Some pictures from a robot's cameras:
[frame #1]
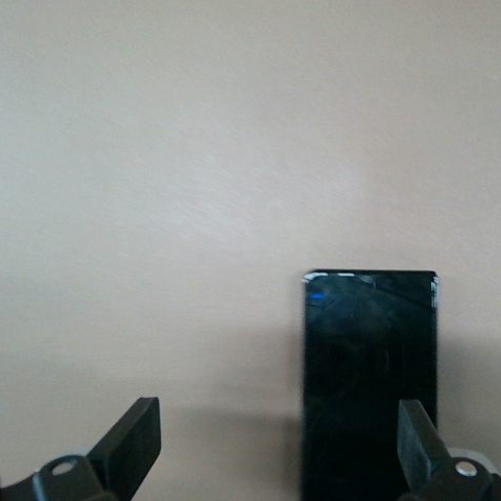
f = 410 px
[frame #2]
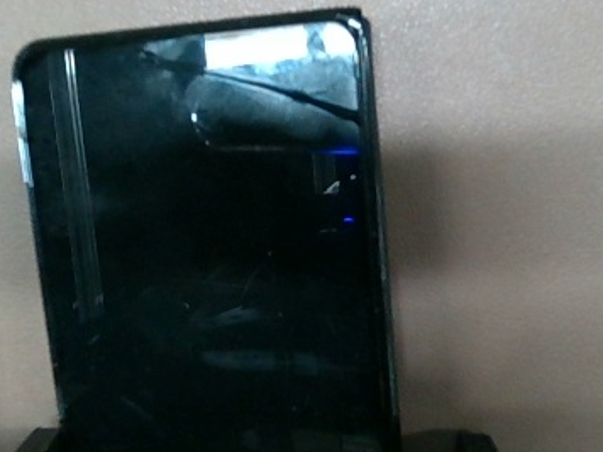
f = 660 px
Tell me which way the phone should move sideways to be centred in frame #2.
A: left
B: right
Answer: B
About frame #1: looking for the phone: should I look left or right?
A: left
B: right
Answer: B
